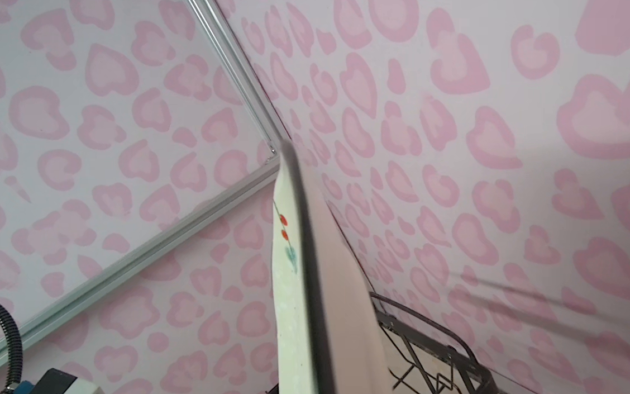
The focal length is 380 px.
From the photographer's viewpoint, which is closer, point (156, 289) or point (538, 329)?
point (538, 329)

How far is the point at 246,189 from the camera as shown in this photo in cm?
73.4

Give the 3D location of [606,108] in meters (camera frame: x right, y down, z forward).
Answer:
(0.209, -0.060, 0.248)

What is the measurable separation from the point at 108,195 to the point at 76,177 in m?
0.05

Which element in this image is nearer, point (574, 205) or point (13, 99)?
point (574, 205)

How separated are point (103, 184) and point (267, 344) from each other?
40.4 cm

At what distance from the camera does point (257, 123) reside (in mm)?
767

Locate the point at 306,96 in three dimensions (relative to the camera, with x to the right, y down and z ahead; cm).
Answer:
(-0.6, -14.2, 62.4)

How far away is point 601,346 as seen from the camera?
1.118 ft

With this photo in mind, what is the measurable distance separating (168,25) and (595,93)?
2.172 feet

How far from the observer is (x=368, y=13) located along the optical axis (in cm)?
41.9

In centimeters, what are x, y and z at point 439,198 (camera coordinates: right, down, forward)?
(16.2, 0.2, 46.4)

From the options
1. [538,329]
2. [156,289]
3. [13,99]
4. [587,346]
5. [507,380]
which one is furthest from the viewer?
[156,289]

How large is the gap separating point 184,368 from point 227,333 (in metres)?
0.09

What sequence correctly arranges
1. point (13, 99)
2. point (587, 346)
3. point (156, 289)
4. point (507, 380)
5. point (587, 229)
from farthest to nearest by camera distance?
point (156, 289), point (13, 99), point (507, 380), point (587, 346), point (587, 229)

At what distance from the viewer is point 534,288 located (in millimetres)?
389

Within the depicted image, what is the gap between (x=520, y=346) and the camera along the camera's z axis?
18.34 inches

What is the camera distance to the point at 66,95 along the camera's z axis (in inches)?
26.22

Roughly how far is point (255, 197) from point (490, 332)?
494 mm

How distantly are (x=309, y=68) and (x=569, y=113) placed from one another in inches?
14.89

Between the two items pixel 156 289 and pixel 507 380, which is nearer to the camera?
pixel 507 380

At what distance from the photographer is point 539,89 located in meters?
0.29

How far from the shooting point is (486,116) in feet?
1.13
